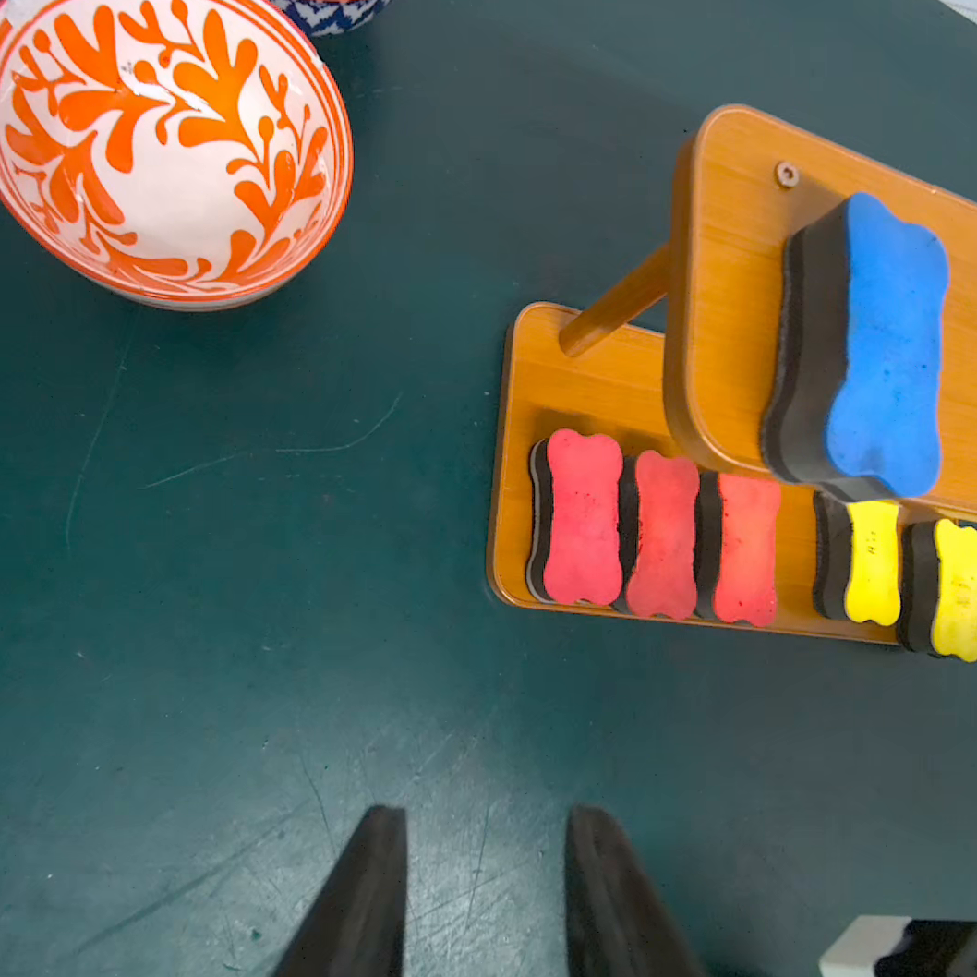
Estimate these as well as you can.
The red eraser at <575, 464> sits 19.2 cm from the gripper's fingertips.
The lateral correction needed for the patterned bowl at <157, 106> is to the left.
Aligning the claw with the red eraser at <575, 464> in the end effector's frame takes 3.8 cm right and 2.3 cm down.
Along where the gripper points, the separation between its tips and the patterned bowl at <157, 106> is 21.0 cm.
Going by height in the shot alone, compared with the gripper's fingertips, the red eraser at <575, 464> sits higher.
